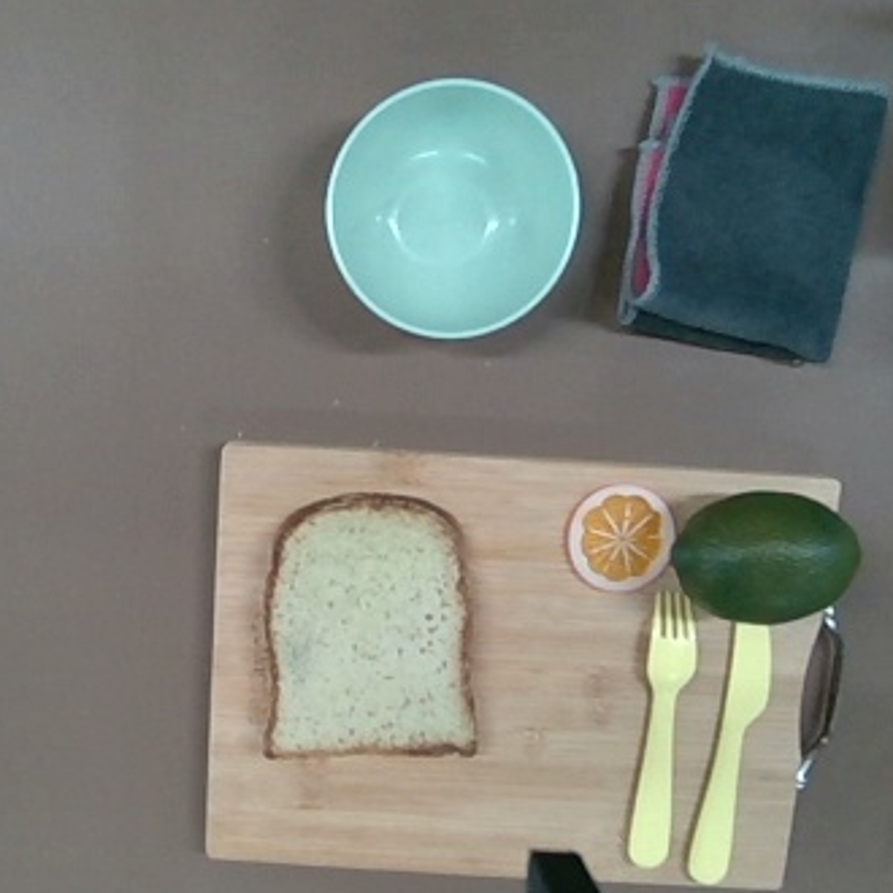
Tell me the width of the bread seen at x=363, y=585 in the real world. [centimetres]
10.9 centimetres
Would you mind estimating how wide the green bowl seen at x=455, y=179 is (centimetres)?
12.1 centimetres
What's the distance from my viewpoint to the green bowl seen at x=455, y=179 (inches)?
20.8 inches
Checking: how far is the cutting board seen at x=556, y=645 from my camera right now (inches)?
22.5 inches
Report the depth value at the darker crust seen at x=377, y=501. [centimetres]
56.0 centimetres
